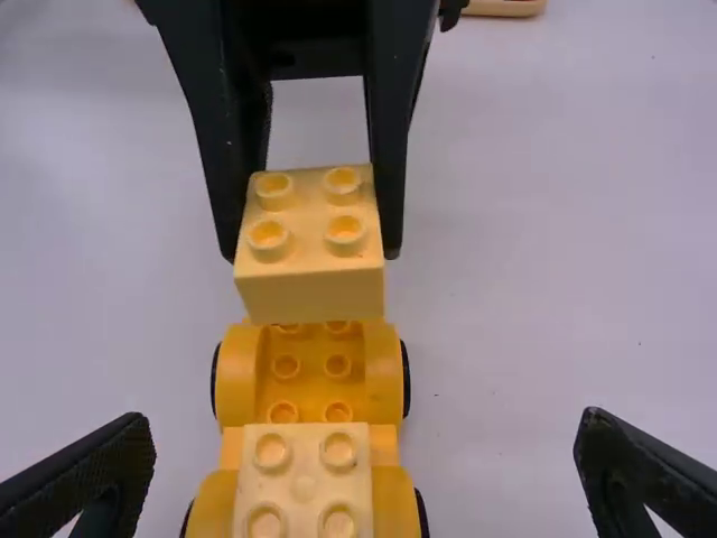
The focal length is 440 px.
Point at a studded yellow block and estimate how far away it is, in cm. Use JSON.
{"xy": [309, 251], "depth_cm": 9.4}
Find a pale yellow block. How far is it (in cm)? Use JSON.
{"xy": [305, 473], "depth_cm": 10.0}
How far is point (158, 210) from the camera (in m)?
0.214
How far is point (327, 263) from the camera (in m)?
0.092
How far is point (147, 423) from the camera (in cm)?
9.4
